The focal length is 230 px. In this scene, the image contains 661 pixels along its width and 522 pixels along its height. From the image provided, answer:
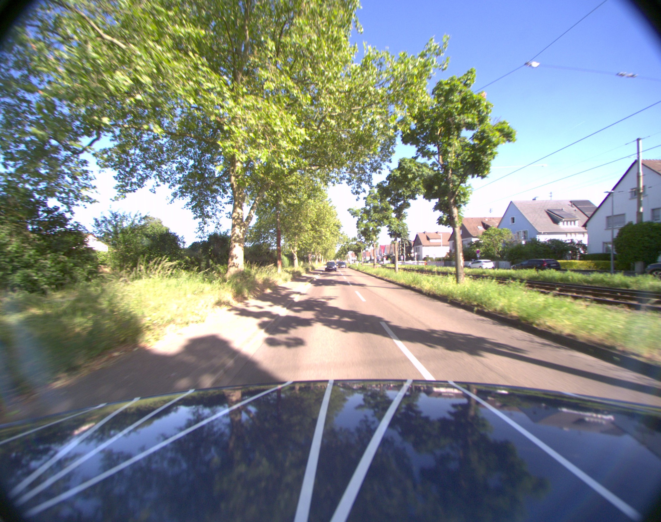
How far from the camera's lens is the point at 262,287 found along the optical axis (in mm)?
11297

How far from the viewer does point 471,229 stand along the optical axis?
5181 cm

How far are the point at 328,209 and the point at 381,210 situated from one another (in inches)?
305

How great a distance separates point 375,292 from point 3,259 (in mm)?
13165

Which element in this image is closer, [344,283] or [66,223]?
[66,223]

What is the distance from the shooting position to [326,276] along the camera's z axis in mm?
25230

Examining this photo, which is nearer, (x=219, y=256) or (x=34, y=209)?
(x=34, y=209)

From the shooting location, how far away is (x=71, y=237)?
30.1ft

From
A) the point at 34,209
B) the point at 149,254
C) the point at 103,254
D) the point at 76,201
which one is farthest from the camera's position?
the point at 149,254

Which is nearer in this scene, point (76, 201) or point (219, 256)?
point (76, 201)

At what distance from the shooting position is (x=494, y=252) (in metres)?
37.2

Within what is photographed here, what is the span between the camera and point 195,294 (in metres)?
8.14

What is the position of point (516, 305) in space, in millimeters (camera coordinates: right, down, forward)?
(4875, 1118, 6114)

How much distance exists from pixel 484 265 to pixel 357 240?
64.4 ft

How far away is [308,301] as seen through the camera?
32.8ft

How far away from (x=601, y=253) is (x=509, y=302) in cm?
3242

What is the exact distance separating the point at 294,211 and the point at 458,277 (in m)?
21.3

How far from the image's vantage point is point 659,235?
17.7 m

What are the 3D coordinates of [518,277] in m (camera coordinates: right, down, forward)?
(13.04, 0.97, 16.24)

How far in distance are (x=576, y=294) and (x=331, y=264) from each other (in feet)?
90.7

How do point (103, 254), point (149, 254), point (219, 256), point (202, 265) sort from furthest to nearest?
point (219, 256) → point (202, 265) → point (149, 254) → point (103, 254)

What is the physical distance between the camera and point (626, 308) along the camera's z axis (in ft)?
26.0

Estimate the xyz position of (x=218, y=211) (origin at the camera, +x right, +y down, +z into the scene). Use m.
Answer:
(-8.65, -4.00, 17.75)
